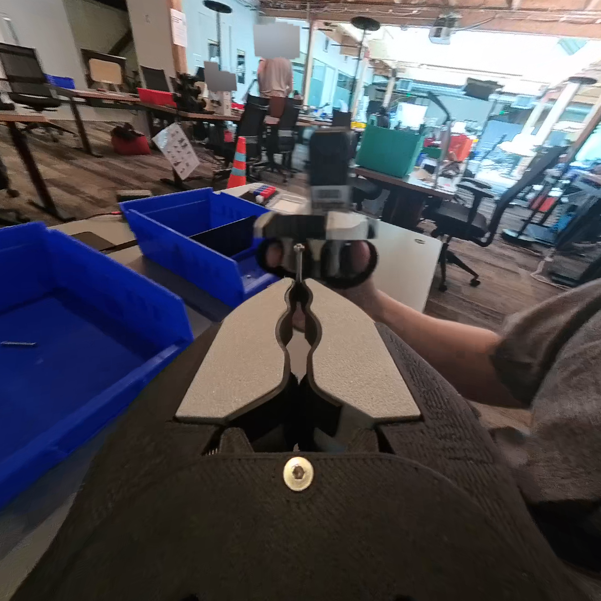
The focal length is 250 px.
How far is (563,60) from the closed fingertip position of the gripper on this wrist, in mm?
7751

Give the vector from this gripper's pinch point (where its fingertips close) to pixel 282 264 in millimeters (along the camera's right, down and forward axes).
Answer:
(-14, -19, 55)

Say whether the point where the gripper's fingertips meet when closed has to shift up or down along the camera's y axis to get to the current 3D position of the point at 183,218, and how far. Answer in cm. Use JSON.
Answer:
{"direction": "up", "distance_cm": 17.3}

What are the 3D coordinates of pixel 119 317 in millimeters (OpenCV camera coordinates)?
(-257, 24, 357)

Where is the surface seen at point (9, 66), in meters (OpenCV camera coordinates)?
(-4.015, -3.233, 3.480)

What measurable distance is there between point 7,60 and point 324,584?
20.448 ft

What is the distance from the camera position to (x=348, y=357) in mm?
80

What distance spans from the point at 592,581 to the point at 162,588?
0.937 feet

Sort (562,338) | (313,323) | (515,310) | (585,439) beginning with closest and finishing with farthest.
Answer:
(313,323) → (585,439) → (562,338) → (515,310)

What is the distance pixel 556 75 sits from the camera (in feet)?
15.266

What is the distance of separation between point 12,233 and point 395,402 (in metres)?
0.498

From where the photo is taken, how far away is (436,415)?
0.064 m

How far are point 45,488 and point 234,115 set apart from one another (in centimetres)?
359.8

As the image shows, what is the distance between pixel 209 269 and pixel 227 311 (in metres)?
0.074

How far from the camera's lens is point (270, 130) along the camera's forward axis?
3617 millimetres

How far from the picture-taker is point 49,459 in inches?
8.02

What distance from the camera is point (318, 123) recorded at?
14.319ft

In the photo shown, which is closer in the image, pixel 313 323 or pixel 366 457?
pixel 366 457

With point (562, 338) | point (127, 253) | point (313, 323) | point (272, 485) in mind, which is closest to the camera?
point (272, 485)

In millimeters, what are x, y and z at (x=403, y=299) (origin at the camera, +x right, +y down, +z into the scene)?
(216, -2, 529)

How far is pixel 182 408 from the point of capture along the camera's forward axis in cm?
6.6

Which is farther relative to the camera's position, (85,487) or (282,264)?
(282,264)

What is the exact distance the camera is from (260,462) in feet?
0.168

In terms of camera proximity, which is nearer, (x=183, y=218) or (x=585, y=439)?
(x=585, y=439)

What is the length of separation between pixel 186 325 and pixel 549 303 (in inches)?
16.23

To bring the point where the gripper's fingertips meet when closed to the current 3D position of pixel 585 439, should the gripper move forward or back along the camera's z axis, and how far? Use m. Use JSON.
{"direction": "forward", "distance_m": 0.055}

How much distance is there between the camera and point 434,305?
184.5 centimetres
